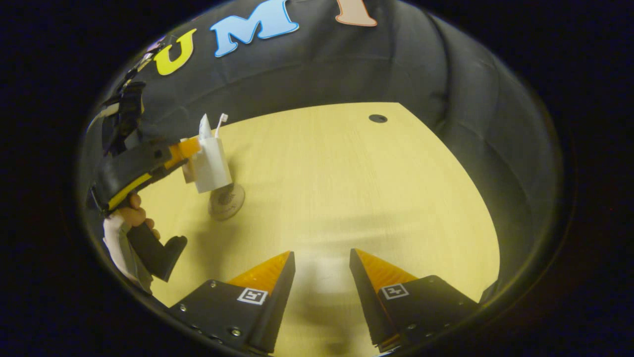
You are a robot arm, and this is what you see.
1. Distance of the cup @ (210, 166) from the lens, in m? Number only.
0.250
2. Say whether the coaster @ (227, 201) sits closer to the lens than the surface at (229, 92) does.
Yep
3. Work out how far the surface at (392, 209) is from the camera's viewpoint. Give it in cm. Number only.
24.7
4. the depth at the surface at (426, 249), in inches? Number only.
7.7
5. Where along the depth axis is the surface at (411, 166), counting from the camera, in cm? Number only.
29.1
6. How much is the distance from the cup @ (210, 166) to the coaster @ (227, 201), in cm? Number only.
9.5
